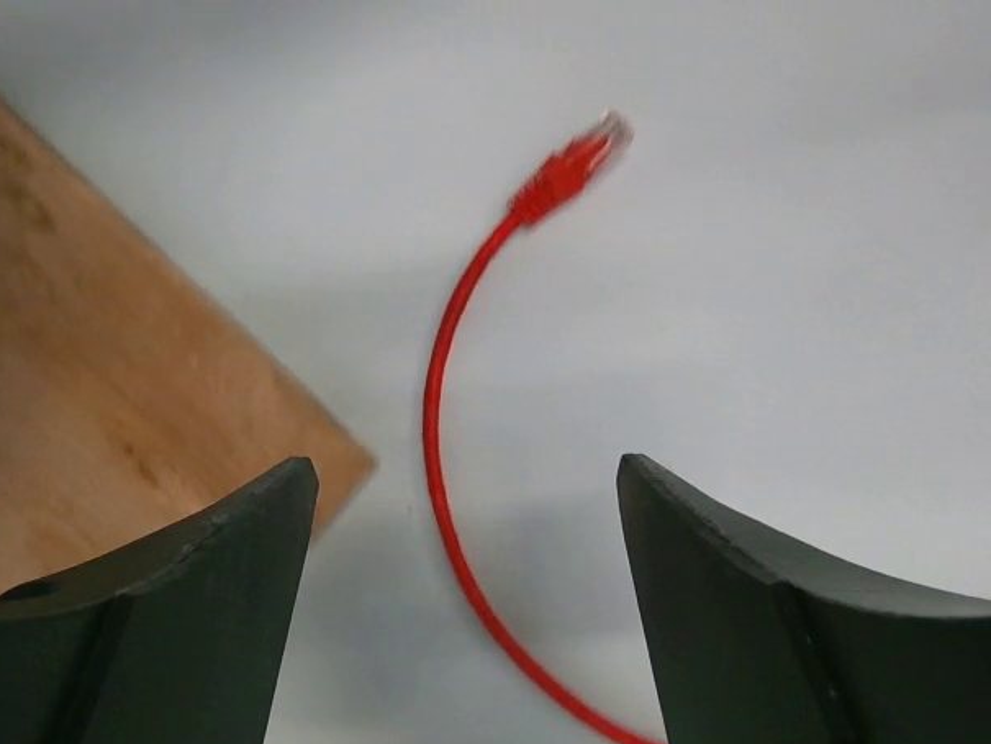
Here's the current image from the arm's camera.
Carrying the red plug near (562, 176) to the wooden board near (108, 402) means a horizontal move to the left in the frame.
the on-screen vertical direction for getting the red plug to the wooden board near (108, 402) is down
